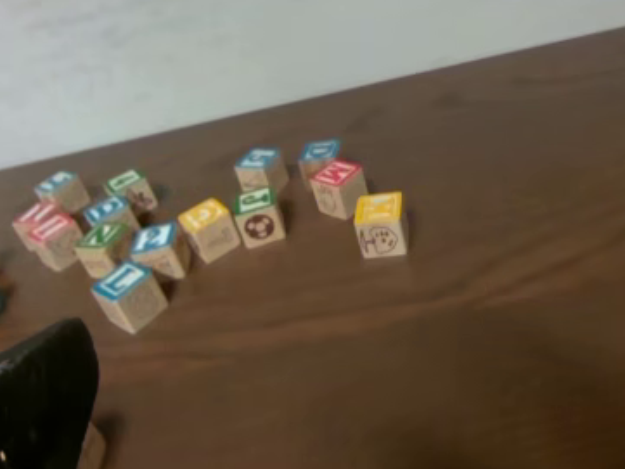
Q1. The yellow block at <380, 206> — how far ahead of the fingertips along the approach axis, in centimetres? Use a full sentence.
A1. Only counting the approach direction, the yellow block at <380, 206> is forward of the fingertip plane by 25.2 centimetres.

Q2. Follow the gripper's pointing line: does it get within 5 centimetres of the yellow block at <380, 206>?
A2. no

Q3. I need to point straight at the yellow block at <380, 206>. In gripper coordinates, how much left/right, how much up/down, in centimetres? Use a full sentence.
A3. The sideways and vertical offset from the gripper's axis to the yellow block at <380, 206> is 0.6 centimetres right and 10.9 centimetres down.

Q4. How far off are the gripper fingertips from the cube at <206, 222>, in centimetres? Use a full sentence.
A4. The separation between the fingertips and the cube at <206, 222> measures 32.1 centimetres.

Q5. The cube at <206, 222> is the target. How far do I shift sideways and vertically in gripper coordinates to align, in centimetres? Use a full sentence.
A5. To line the gripper up with the cube at <206, 222> in its own frame, it should move 11.6 centimetres left and 13.2 centimetres down.

